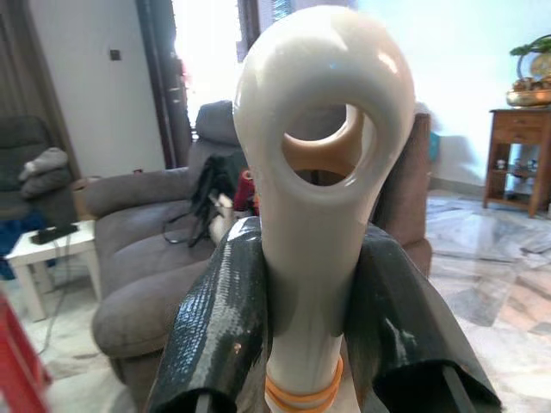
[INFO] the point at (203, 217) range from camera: 1.091 m
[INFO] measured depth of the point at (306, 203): 0.061 m
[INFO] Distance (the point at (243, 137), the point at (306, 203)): 0.018 m
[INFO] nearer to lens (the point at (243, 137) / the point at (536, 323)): The point at (243, 137)
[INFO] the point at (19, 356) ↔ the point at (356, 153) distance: 1.177 m
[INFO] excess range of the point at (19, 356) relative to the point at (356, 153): 0.855 m
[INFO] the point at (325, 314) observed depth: 0.077 m
